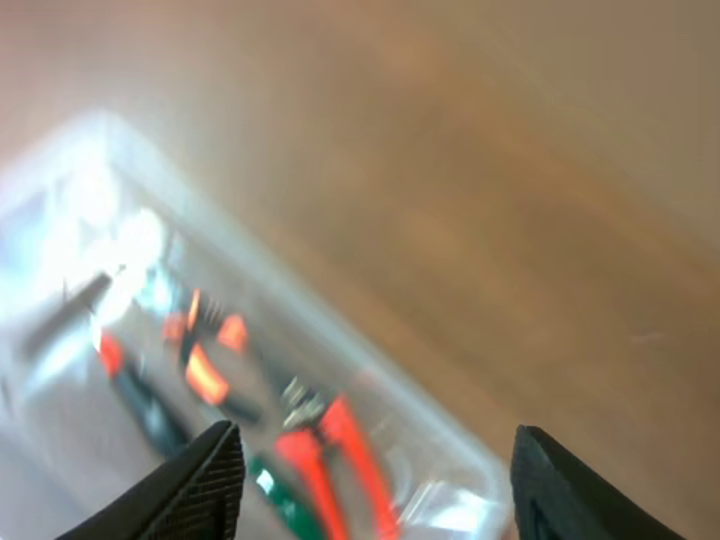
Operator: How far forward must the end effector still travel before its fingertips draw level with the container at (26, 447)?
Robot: 0.159 meters
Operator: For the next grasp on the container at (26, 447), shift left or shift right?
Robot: left
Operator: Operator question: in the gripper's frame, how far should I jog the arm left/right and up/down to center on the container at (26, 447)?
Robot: 0.225 meters to the left, then 0.161 meters down
